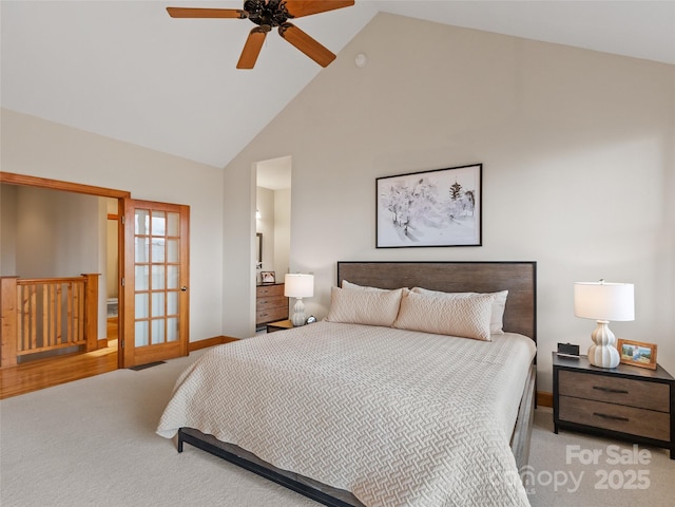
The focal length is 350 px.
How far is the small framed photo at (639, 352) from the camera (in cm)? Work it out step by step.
Edges: (617, 349), (656, 356)
True span ≈ 29.0 cm
Span in the image = √((656 − 617)² + (356 − 349)²) = 40 px
Distance from the camera = focal length × true span ÷ span in the image = 350 × 29.0 ÷ 40 = 253.8 cm
